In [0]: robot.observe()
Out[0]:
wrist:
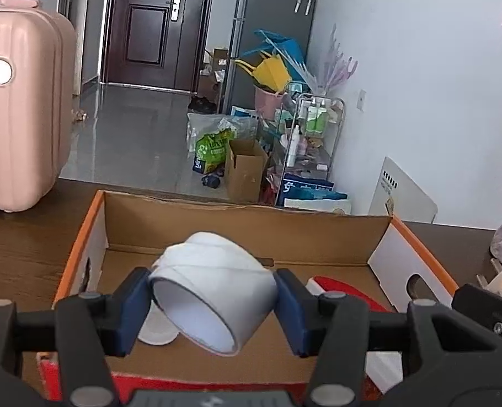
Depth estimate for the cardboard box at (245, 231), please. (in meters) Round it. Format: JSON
{"estimate_m": 0.44}
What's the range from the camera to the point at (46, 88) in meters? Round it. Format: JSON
{"estimate_m": 0.39}
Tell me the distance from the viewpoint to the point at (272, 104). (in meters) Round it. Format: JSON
{"estimate_m": 2.54}
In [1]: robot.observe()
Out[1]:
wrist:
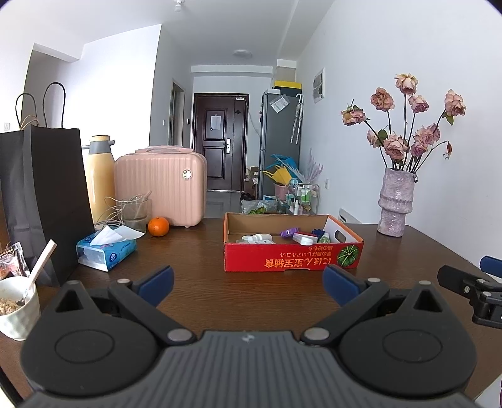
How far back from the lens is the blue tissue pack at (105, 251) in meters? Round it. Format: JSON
{"estimate_m": 0.44}
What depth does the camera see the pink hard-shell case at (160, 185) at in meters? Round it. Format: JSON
{"estimate_m": 0.69}
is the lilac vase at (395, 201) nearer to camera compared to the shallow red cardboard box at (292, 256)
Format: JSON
{"estimate": false}
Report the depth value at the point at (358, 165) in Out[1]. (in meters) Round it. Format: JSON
{"estimate_m": 1.48}
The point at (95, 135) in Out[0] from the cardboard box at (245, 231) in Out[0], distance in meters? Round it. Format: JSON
{"estimate_m": 2.86}
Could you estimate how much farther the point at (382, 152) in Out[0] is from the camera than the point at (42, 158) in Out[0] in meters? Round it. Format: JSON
{"estimate_m": 1.18}
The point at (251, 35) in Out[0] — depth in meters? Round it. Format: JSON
{"estimate_m": 2.78}
